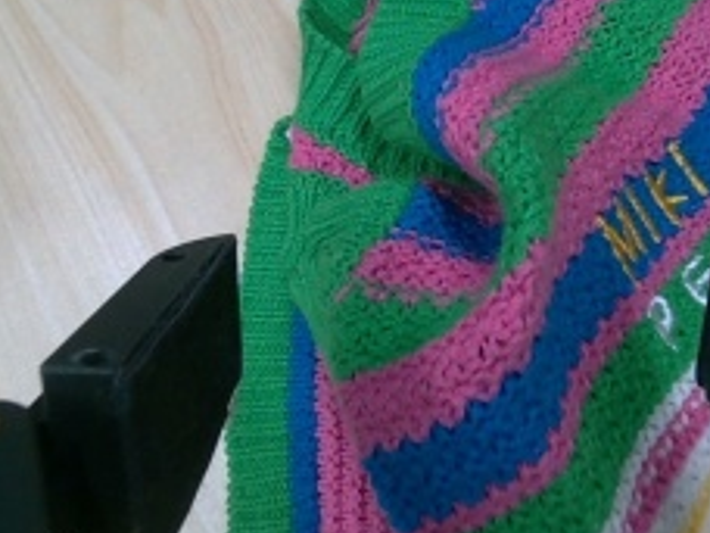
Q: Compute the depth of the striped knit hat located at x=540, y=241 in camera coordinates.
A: 0.10 meters
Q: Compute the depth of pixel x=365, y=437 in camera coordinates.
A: 0.11 meters
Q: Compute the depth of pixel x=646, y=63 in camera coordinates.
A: 0.15 meters
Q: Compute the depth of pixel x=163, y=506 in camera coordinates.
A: 0.08 meters
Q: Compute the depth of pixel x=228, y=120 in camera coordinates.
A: 0.20 meters
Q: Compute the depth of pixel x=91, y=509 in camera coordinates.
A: 0.07 meters
